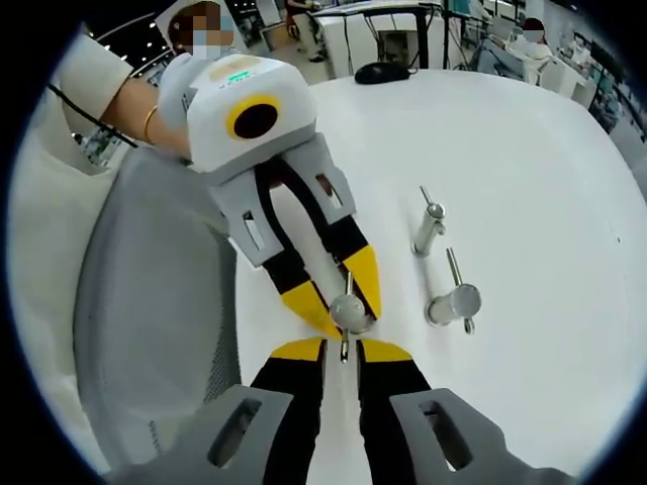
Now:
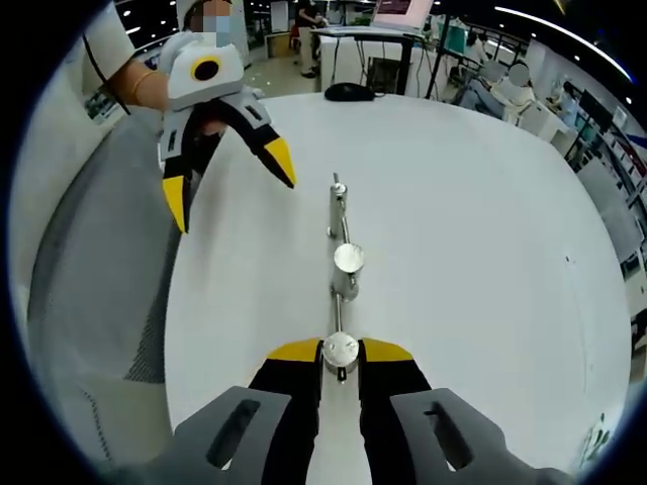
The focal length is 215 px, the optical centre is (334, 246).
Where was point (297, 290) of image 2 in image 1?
[388, 318]
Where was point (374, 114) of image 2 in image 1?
[413, 94]
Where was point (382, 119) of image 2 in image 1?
[426, 99]
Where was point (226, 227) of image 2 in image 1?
hidden
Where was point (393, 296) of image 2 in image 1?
[482, 309]
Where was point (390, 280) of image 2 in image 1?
[478, 292]
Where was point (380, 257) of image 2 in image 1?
[466, 267]
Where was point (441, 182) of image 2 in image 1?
[505, 169]
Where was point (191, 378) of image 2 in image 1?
hidden
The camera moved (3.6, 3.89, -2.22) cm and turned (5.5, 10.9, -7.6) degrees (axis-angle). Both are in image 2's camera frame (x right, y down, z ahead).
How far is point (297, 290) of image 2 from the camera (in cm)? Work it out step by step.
Match in image 1: (388, 318)
Lens distortion: small
With the camera's turn undone = (388, 318) rotated by (-5.5, -10.9, 7.6) degrees = (336, 344)
Disparity in y = 344 - 290 = 54 px
Pixels from centre = 344 - 246 = 98 px
Depth = (focal length * move down - pixels from centre * move ahead) / disparity = (215 * 3.89 - 98 * (-2.22)) / 54 = (836.35 - (-217.56)) / 54 = 1053.91 / 54 = 19.5 cm
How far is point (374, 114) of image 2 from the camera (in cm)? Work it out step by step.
Match in image 1: (413, 94)
Lens distortion: too large to triangulate
Estimated depth ≈ 35.2 cm
